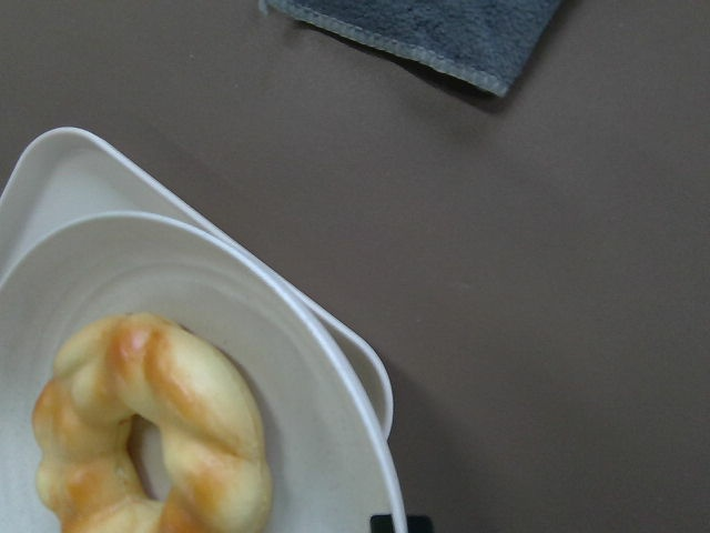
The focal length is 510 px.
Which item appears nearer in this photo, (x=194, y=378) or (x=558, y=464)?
(x=194, y=378)

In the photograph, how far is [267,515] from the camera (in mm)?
173

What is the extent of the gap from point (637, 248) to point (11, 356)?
10.31 inches

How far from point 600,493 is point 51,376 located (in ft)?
0.771

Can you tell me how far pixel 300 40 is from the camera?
0.742ft

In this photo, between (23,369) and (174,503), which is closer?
(174,503)

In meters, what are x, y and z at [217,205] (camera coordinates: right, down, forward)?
(-0.065, -0.028, 0.241)

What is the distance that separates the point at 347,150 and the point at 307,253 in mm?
49

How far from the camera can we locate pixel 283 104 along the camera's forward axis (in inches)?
9.05

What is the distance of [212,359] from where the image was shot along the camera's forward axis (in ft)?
0.588

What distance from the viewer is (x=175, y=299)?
194 millimetres

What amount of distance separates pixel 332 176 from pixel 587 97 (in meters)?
0.106

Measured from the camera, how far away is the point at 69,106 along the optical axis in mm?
261

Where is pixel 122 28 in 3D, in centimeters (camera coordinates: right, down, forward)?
(-11.4, -11.5, 25.0)

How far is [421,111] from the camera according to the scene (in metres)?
0.214

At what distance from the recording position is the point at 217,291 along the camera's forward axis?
0.617ft

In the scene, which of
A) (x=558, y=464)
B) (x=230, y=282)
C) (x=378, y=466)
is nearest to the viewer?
(x=378, y=466)

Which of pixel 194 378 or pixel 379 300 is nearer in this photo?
pixel 194 378

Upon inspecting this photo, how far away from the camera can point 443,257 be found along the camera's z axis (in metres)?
0.215

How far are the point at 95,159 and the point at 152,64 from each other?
55mm

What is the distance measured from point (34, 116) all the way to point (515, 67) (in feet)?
0.786

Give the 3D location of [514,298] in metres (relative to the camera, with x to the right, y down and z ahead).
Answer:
(0.064, 0.014, 0.209)

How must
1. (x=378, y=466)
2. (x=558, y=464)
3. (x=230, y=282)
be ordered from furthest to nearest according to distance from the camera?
1. (x=558, y=464)
2. (x=230, y=282)
3. (x=378, y=466)
